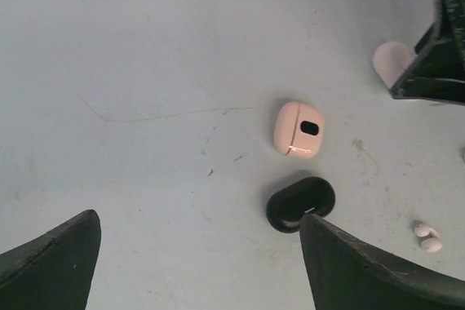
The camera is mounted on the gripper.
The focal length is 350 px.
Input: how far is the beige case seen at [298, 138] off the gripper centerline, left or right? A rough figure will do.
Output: 9 cm right, approximately.
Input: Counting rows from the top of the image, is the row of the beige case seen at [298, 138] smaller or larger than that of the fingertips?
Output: The row number is smaller for the beige case seen at [298, 138].
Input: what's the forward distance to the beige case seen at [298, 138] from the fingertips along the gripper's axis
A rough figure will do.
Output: Something like 15 cm.
